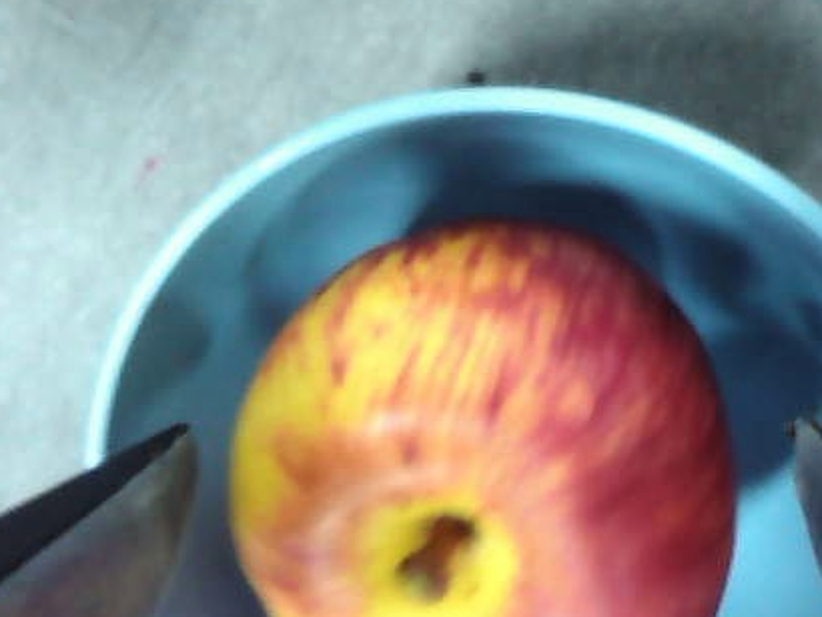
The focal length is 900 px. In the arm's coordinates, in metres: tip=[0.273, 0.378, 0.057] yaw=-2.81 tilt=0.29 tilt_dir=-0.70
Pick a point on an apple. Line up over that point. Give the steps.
Apple: at (484, 487)
Where the gripper would land: (506, 447)
Error right in the picture ≈ 0.001 m
Error up in the picture ≈ 0.003 m
Picture right, in the arm's axes = (cos(yaw), sin(yaw)) = (cos(-2.81), sin(-2.81)) = (-0.946, -0.326)
Picture up, in the arm's axes = (-sin(yaw), cos(yaw)) = (0.326, -0.946)
Move = error right × picture right + error up × picture up = 0.001 × (-0.946, -0.326) + 0.003 × (0.326, -0.946) = (0.000, -0.003) m
Goal = tip + move = (0.273, 0.378) + (0.000, -0.003) = (0.273, 0.375) m
Length of the move = √(0.000² + (-0.003)²) = 0.003 m
Lined up before the move (within 0.02 m)? 0.003 < 0.02, so yes
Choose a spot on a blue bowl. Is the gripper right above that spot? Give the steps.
Blue bowl: at (800, 317)
Where the gripper would land: (506, 447)
Error right in the picture ≈ 0.044 m
Error up in the picture ≈ 0.019 m
Picture right, in the arm's axes = (cos(yaw), sin(yaw)) = (cos(-2.81), sin(-2.81)) = (-0.946, -0.326)
Picture up, in the arm's axes = (-sin(yaw), cos(yaw)) = (0.326, -0.946)
Move = error right × picture right + error up × picture up = 0.044 × (-0.946, -0.326) + 0.019 × (0.326, -0.946) = (-0.035, -0.032) m
Goal = tip + move = (0.273, 0.378) + (-0.035, -0.032) = (0.238, 0.346) m
Length of the move = √((-0.035)² + (-0.032)²) = 0.047 m
Lined up (within 0.02 m)? 0.047 ≥ 0.02, so no
